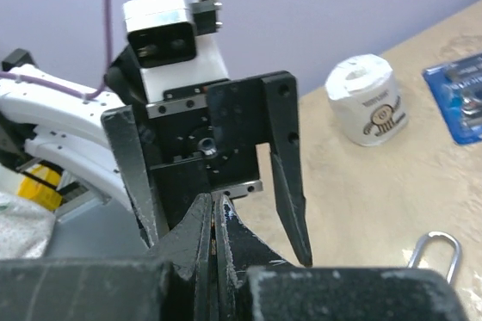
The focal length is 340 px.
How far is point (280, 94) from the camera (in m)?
0.222
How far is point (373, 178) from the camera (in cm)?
53.0
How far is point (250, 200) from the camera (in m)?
0.636
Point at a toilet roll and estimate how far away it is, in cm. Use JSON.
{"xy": [367, 102], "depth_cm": 51.6}
